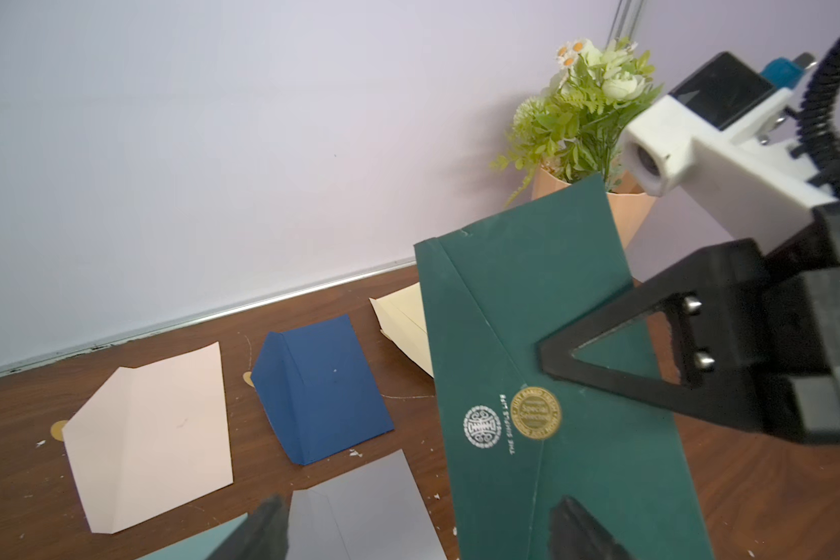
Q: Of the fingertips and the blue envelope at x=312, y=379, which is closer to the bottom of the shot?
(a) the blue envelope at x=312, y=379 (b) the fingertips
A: (b) the fingertips
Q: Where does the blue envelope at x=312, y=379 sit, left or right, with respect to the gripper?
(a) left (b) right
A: (a) left
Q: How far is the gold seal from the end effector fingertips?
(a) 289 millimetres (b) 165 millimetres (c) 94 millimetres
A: (c) 94 millimetres
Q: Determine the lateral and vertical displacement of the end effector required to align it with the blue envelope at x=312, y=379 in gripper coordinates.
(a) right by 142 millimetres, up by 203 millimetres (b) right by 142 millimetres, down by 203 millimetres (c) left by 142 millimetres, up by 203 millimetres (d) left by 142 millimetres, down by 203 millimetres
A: (d) left by 142 millimetres, down by 203 millimetres
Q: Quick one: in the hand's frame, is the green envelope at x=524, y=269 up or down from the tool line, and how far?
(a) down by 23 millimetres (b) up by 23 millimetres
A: (b) up by 23 millimetres
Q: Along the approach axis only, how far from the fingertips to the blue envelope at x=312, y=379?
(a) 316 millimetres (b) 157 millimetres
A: (a) 316 millimetres
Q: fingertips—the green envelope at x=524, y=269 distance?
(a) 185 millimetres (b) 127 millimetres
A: (b) 127 millimetres
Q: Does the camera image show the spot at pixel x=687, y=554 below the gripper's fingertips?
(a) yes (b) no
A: (a) yes
